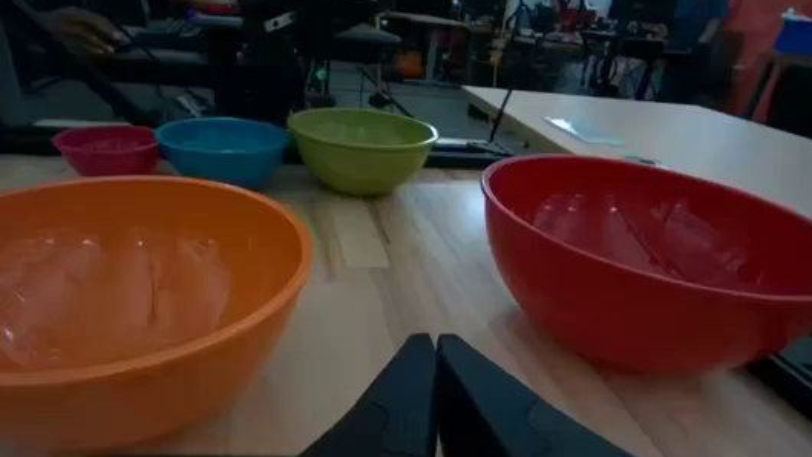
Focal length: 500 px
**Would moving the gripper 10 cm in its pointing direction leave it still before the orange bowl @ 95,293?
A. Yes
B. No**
A

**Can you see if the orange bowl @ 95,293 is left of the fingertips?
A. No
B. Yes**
B

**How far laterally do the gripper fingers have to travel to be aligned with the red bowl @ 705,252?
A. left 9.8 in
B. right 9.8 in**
B

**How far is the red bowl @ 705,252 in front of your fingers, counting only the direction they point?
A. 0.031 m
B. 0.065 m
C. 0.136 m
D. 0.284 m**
D

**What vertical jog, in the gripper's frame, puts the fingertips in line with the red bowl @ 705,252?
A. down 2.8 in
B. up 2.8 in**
A

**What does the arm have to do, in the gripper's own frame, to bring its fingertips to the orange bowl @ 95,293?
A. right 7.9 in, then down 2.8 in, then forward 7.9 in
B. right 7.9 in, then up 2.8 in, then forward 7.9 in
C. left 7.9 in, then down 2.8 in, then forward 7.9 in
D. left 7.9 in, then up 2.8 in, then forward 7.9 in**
C

